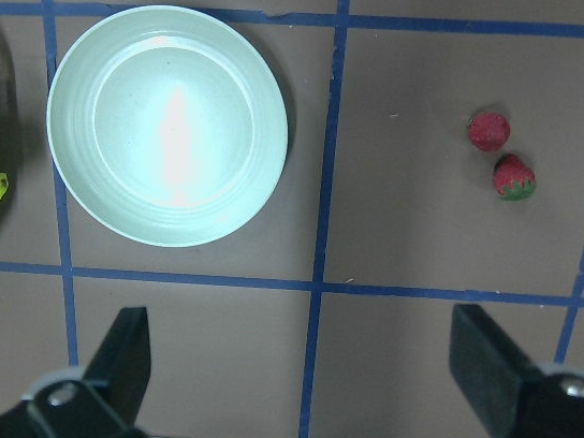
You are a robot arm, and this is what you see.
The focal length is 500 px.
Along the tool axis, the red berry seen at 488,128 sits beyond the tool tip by 0.258 m.
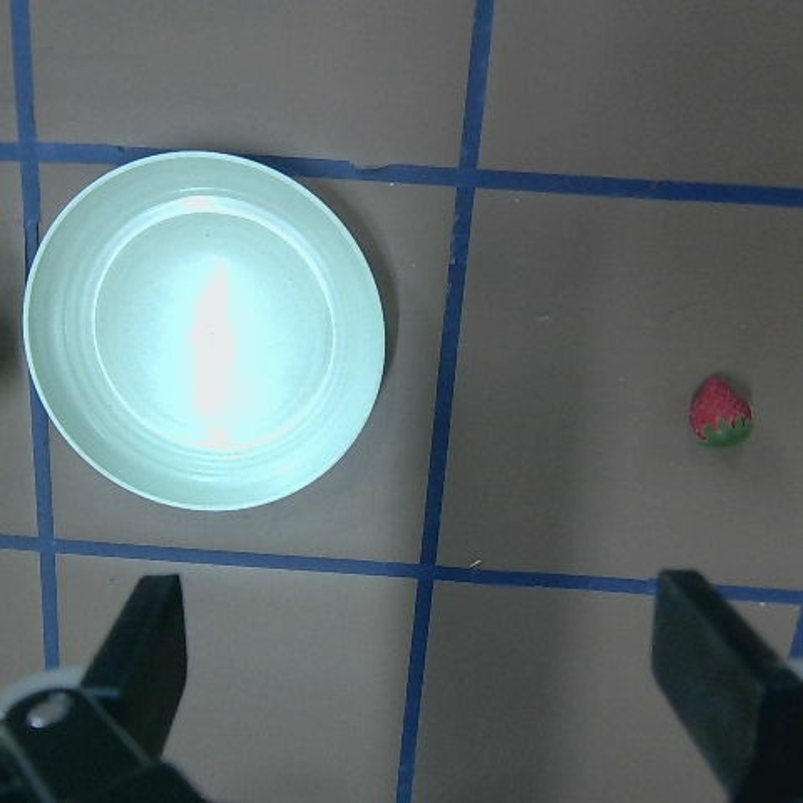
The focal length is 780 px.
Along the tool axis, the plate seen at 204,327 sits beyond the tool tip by 0.294 m.
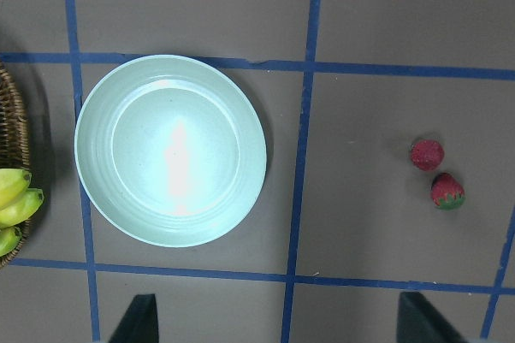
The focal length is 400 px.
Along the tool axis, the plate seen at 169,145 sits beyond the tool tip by 0.282 m.
